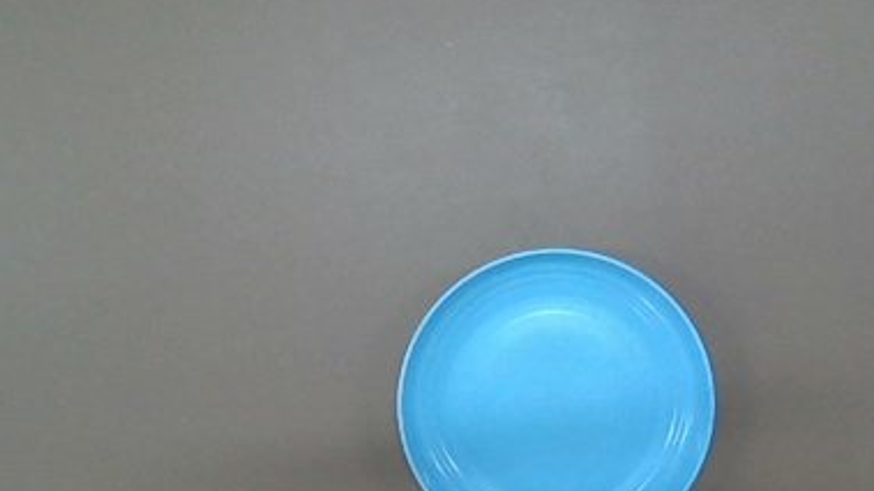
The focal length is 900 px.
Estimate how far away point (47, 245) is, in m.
0.571
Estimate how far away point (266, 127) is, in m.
0.561
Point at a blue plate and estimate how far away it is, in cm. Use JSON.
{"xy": [554, 386], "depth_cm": 57.3}
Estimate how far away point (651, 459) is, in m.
0.573
